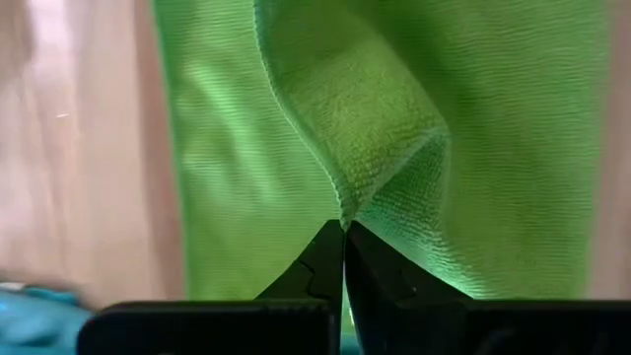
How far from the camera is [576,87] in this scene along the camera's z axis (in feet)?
0.485

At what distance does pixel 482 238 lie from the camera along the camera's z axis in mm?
163

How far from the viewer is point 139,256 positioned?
20.7 centimetres

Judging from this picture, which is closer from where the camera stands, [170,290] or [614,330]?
[614,330]

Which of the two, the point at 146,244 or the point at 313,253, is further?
the point at 146,244

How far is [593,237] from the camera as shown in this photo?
159 millimetres

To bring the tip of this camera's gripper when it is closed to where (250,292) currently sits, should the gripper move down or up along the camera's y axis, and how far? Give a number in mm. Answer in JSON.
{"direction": "down", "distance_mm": 51}

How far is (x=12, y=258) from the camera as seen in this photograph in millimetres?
225

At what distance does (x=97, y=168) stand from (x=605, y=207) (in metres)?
0.288

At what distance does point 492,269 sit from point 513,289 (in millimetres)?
16

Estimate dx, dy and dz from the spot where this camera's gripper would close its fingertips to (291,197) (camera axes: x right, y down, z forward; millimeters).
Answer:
(-25, -9, 73)

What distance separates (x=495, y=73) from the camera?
152mm

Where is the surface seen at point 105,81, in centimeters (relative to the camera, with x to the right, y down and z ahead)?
(-12.7, -5.9, 18.9)

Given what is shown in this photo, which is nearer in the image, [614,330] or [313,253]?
[614,330]

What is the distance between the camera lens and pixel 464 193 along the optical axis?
16.3 cm

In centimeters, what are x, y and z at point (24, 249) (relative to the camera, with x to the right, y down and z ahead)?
(-20.7, 4.9, 22.2)

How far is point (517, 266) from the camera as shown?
164 millimetres

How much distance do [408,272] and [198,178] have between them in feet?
0.505

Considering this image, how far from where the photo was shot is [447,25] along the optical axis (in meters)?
0.152

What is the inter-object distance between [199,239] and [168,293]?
0.153 feet

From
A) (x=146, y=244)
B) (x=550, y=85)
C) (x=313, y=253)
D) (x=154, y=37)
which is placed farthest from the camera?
(x=146, y=244)

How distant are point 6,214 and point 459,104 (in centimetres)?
30.0

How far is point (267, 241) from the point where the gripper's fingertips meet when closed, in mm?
93

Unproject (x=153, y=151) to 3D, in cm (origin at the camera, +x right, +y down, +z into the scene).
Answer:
(-10.0, -1.7, 19.3)

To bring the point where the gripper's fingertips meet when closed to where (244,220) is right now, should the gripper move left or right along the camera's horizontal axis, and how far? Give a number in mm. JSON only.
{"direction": "left", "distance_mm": 54}

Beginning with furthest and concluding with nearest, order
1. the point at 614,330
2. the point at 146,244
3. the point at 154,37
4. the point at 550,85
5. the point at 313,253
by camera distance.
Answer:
1. the point at 146,244
2. the point at 154,37
3. the point at 550,85
4. the point at 313,253
5. the point at 614,330

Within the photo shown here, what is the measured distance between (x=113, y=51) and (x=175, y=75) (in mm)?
42
